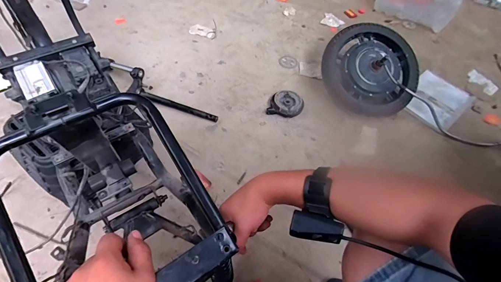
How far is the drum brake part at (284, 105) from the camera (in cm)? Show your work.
Edges: (266, 108), (303, 108)
Physical span ≈ 14.7 cm
Apparent span = 303 - 266 = 37 px
Focal length ≈ 280 px
Depth = focal length * physical span / apparent span = 280 * 14.7 / 37 = 111.2 cm
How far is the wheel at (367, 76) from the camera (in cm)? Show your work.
Edges: (321, 70), (419, 70)
Physical span ≈ 40.5 cm
Apparent span = 419 - 321 = 98 px
Depth = focal length * physical span / apparent span = 280 * 40.5 / 98 = 115.7 cm
